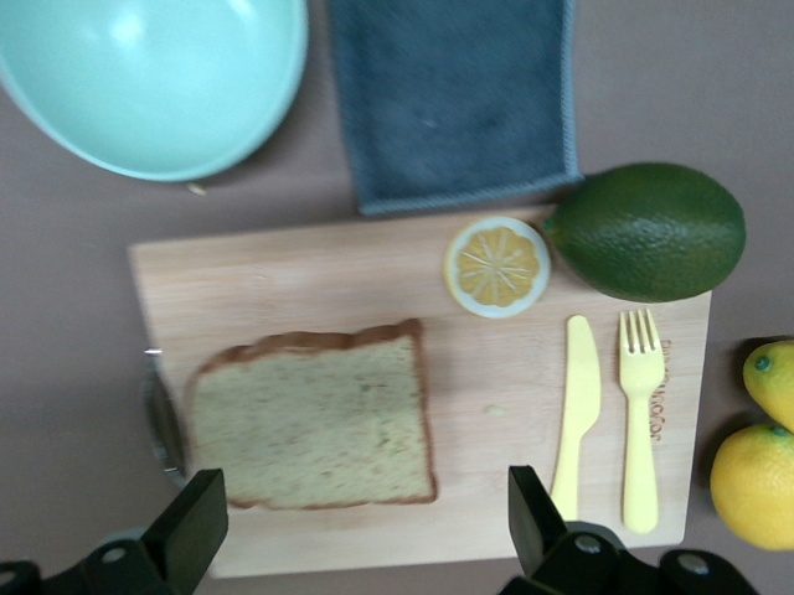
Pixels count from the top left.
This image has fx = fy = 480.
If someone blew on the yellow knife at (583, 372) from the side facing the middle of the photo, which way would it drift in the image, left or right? Right.
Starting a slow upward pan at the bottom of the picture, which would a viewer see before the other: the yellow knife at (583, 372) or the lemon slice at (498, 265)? The yellow knife.
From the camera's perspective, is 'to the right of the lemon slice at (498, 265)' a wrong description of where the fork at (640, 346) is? No.
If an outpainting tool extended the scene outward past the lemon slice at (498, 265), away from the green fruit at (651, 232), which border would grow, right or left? Left.
